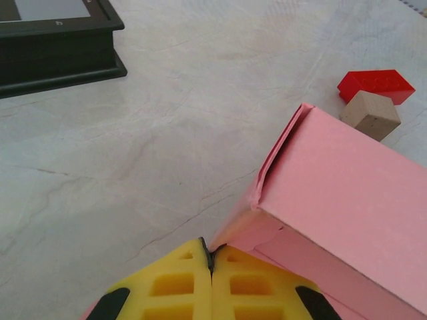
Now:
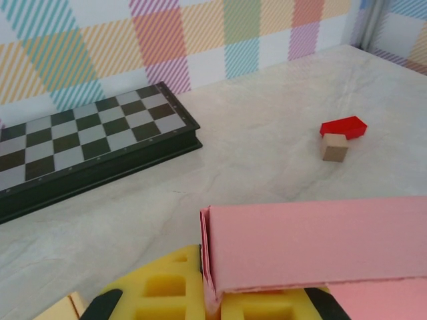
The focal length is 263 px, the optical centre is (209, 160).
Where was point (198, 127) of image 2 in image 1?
[120, 25]
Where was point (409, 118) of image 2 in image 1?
out of view
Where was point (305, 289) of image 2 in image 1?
on the gripper
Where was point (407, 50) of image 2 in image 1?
out of view
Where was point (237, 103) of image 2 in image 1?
[202, 11]
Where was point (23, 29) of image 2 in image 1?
out of view
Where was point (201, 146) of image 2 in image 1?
[123, 73]
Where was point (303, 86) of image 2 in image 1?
[306, 11]
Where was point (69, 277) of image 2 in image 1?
out of view
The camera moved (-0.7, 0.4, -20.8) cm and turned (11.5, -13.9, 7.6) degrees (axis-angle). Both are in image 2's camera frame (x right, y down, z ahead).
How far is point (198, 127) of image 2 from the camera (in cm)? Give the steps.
In image 1: (120, 25)
Lens distortion: small
With the camera's turn undone = (120, 25) rotated by (-11.5, 13.9, -7.6) degrees = (179, 99)
Disparity in y = 99 - 127 = -28 px
Pixels from centre = 99 - 160 = -61 px
Depth = (focal length * move down - pixels from centre * move ahead) / disparity = (263 * 0.4 - (-61) * (-20.8)) / (-28) = (105.2 - 1268.8) / (-28) = -1163.6 / (-28) = 41.6 cm
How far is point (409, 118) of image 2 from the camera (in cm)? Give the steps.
In image 1: out of view, so can't triangulate
Estimated depth ≈ 45.8 cm
